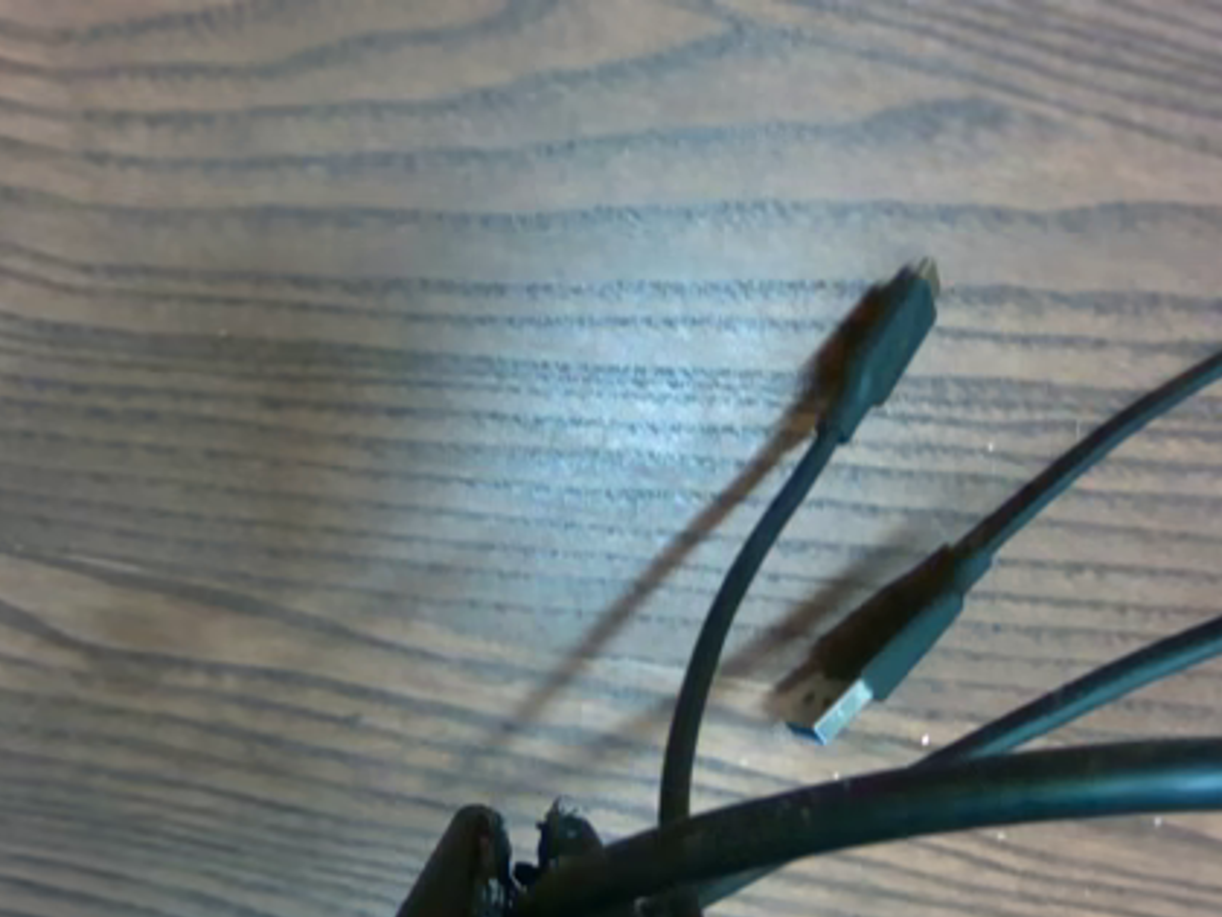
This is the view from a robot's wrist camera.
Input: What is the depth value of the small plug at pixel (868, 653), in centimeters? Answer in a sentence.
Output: The camera is separated from the small plug at pixel (868, 653) by 18.2 cm.
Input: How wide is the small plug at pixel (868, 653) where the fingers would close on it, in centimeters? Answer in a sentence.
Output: From the image, the width of the small plug at pixel (868, 653) is estimated at 1.5 cm.
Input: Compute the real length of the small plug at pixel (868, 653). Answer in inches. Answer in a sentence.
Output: The length of the small plug at pixel (868, 653) is about 1.9 in.
